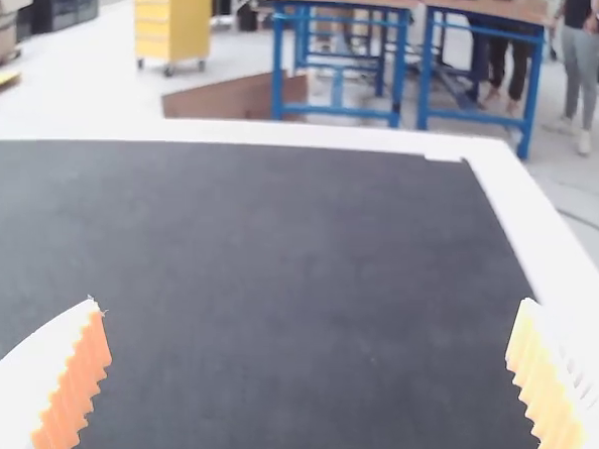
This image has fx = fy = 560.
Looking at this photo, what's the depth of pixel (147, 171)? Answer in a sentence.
The estimated depth of pixel (147, 171) from the camera is 840 millimeters.
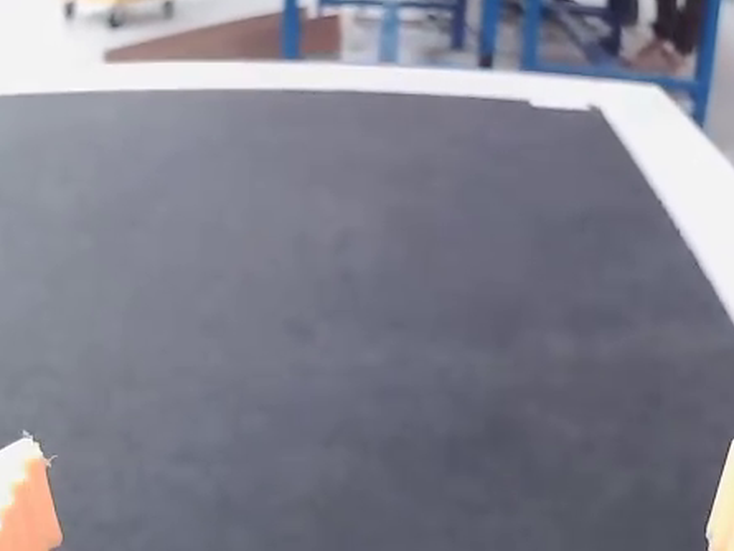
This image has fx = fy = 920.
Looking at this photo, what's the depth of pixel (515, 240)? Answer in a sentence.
The estimated depth of pixel (515, 240) from the camera is 641 millimeters.
